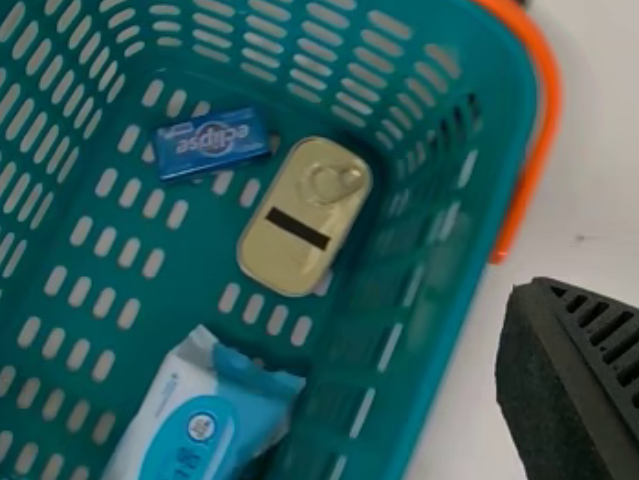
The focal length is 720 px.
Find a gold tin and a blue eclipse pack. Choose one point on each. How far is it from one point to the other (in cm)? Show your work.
Gold tin: pixel (308, 217), depth ≈ 45.4 cm
Blue eclipse pack: pixel (209, 143), depth ≈ 48.2 cm
Offset in the image plane ≈ 8.3 cm
Depth offset = 48.2 − 45.4 = 2.8 cm
Total distance = √(offset in the image plane² + depth offset²) = √(8.3² + 2.8²) = 8.8 cm
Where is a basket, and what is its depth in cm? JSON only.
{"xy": [411, 440], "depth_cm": 28.0}
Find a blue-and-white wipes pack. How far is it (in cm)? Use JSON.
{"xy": [185, 469], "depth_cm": 40.9}
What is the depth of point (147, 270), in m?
0.488
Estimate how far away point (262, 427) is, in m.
0.420
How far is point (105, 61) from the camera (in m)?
0.454
